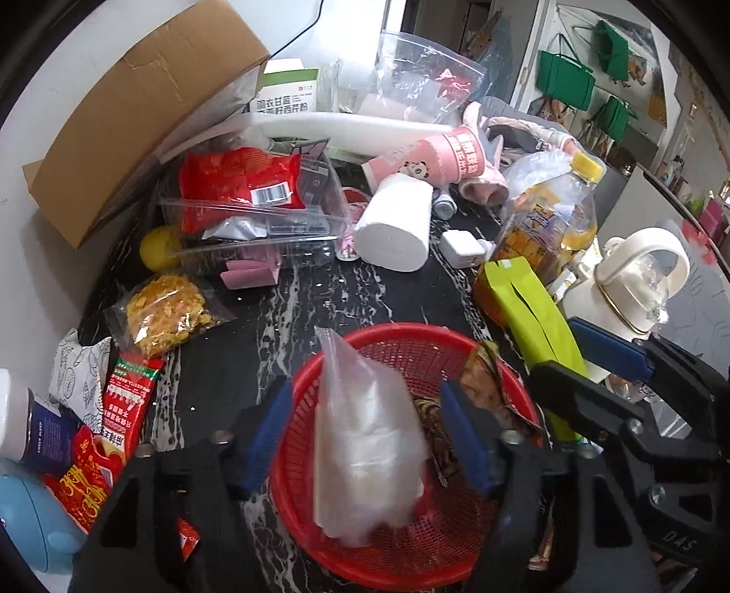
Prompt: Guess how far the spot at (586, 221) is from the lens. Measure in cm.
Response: 17.5 centimetres.

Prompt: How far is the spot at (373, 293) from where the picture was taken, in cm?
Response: 29.0 centimetres or so.

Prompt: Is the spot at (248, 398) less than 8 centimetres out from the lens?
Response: no

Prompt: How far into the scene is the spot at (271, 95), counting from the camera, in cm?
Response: I'd estimate 34.4 centimetres.

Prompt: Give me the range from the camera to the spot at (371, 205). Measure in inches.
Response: I'd say 11.9 inches.

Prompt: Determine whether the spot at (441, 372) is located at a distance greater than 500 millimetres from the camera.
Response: no

